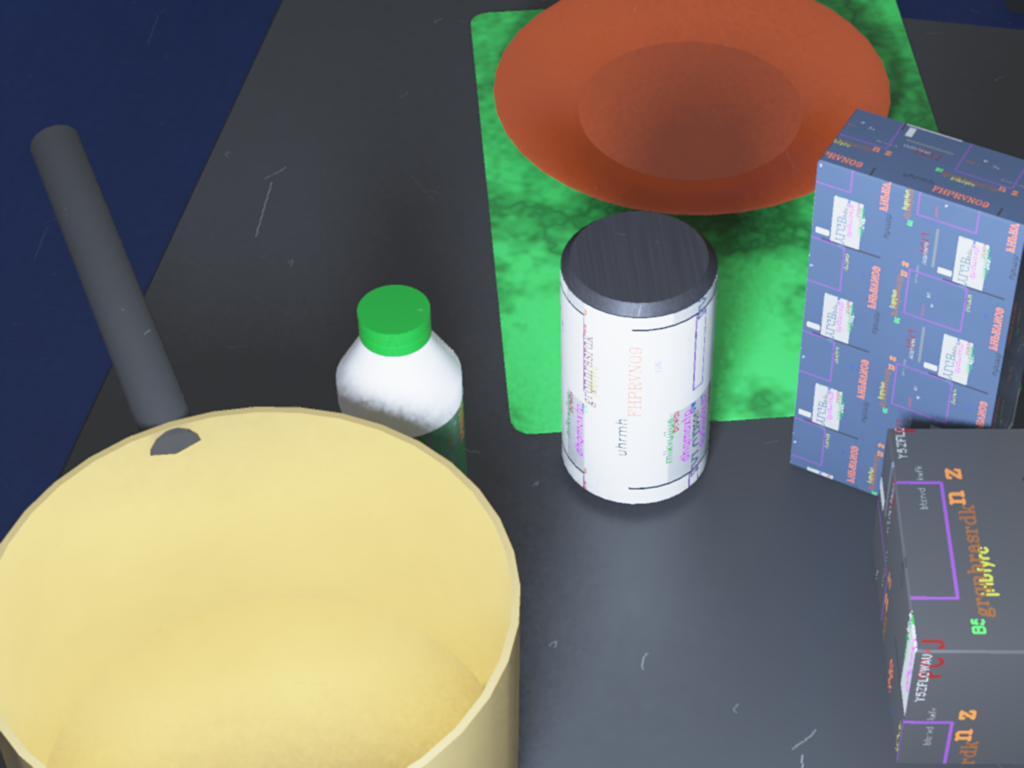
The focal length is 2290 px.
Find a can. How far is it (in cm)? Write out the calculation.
Pixel: (637, 355)
Endpoints: (639, 211), (639, 504)
Size in pixels = 504 - 211 = 293 px
Actual size ≈ 13.3 cm
Depth = focal length · actual size / size in pixels = 2290 · 13.3 / 293 = 103.9 cm
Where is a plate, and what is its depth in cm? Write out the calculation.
Pixel: (686, 98)
Endpoints: (496, 107), (888, 107)
Size in pixels = 888 - 496 = 392 px
Actual size ≈ 20.4 cm
Depth = focal length · actual size / size in pixels = 2290 · 20.4 / 392 = 119.2 cm
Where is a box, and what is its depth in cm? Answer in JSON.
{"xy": [907, 295], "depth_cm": 93.6}
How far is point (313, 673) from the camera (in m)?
0.955
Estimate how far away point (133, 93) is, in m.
2.261
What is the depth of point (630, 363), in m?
0.956
